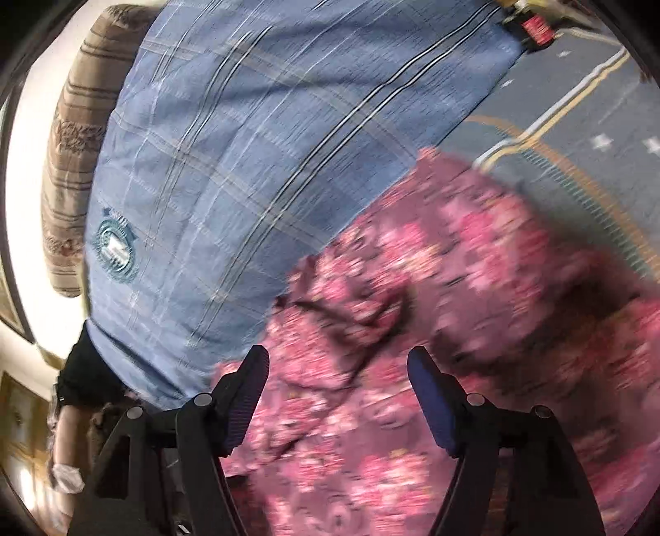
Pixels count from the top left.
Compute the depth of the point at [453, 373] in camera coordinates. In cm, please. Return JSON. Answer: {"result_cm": 11.4}
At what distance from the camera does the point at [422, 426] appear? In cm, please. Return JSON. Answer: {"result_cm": 11.2}
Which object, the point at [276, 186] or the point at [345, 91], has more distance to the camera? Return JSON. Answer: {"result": "point at [276, 186]"}
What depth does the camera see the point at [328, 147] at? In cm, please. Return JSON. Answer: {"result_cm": 24.6}
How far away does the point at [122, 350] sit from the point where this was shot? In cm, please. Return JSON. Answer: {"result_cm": 47.8}
